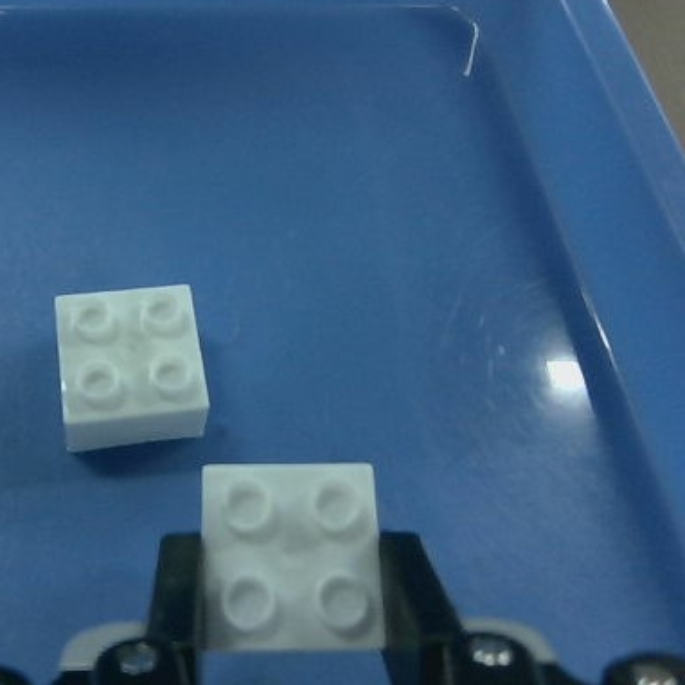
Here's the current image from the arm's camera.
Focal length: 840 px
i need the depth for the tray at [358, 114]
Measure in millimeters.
Maybe 260 mm.
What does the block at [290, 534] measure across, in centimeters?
Around 3.0 cm across.
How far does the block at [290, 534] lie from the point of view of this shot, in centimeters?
Somewhere near 14.9 cm.
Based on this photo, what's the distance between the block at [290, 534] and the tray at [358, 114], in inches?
Around 5.9 in, point to point.
